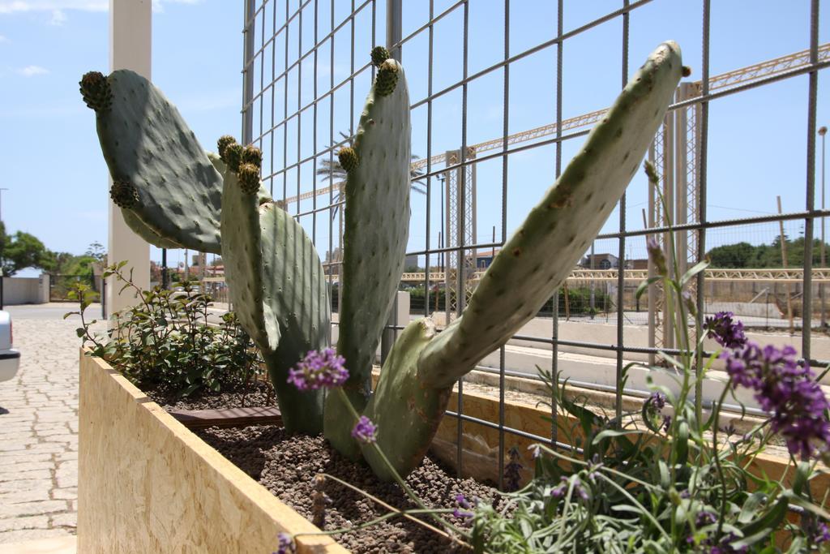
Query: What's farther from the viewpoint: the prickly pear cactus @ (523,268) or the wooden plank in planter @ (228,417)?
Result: wooden plank in planter
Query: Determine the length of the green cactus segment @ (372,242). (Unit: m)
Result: 0.49
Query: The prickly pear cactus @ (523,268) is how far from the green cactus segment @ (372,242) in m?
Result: 0.39
